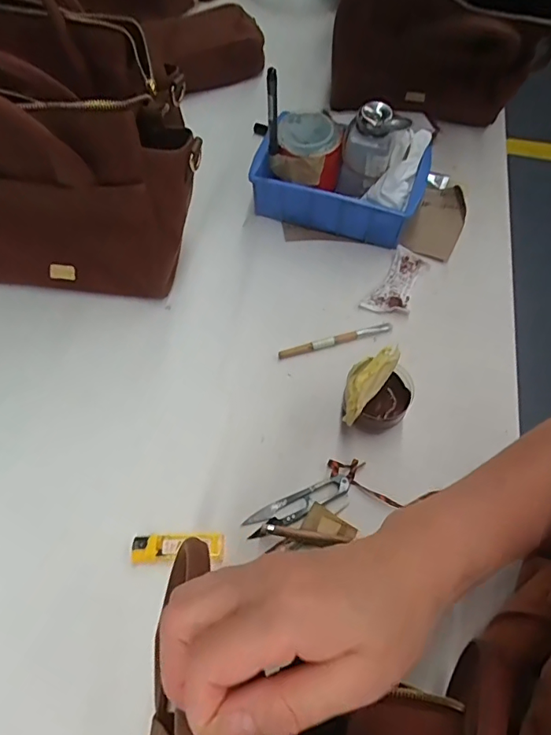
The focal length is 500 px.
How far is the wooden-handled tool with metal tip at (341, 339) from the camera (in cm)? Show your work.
Opposite edges: (277, 356), (391, 326)
Actual size across the view ≈ 12.8 cm
Apparent size = √((391 - 277)² + (356 - 326)²) = 118 px
Depth = focal length · actual size / apparent size = 500 · 12.8 / 118 = 54.2 cm
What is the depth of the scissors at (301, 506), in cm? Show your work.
Opposite edges: (242, 527), (348, 480)
Actual size across the view ≈ 10.5 cm
Apparent size = √((348 - 242)² + (527 - 480)²) = 116 px
Depth = focal length · actual size / apparent size = 500 · 10.5 / 116 = 45.3 cm
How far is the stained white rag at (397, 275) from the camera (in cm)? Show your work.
Opposite edges: (411, 251), (370, 312)
Actual size across the view ≈ 8.4 cm
Apparent size = √((411 - 370)² + (312 - 251)²) = 73 px
Depth = focal length · actual size / apparent size = 500 · 8.4 / 73 = 57.5 cm
